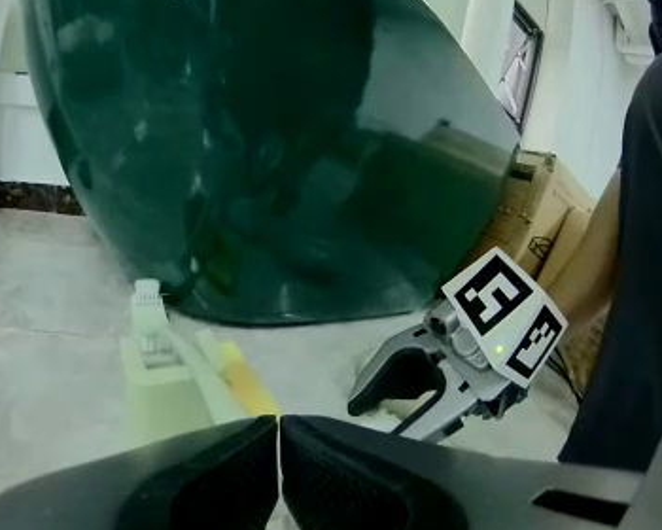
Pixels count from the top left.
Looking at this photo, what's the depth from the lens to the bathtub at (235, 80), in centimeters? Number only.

26.0

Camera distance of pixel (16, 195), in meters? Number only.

0.555

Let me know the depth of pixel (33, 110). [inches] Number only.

18.5

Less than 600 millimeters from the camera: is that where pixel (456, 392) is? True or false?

True

